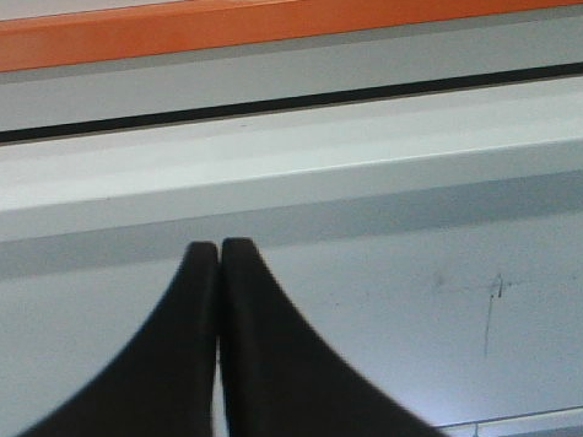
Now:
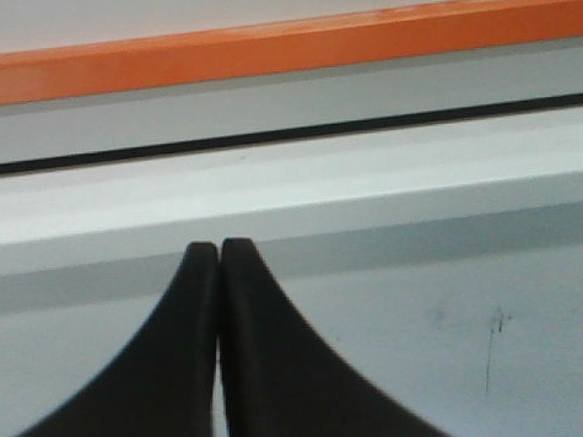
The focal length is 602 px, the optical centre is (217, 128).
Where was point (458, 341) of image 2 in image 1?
[458, 308]
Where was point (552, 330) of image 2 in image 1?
[552, 297]
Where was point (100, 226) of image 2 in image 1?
[100, 194]
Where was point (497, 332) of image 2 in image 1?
[497, 297]
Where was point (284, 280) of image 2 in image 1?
[285, 247]
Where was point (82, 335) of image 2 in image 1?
[85, 303]
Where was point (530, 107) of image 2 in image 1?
[534, 74]
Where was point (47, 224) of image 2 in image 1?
[48, 191]
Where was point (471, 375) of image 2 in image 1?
[471, 340]
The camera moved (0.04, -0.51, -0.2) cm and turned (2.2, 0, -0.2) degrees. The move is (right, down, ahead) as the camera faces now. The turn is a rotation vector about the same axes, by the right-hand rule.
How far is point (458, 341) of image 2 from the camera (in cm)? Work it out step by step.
Same point in image 1: (458, 308)
Lens distortion: small
Without the rotation = (458, 308) rotated by (-2.2, 0, 0.2) degrees = (460, 334)
Shift in y = 334 - 341 = -7 px, too small to triangulate
Estimated depth ≈ 34.6 cm
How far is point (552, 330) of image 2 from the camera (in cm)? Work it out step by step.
Same point in image 1: (552, 297)
Lens distortion: small
Without the rotation = (552, 297) rotated by (-2.2, 0, 0.2) degrees = (555, 323)
Shift in y = 323 - 330 = -7 px, too small to triangulate
Estimated depth ≈ 34.8 cm
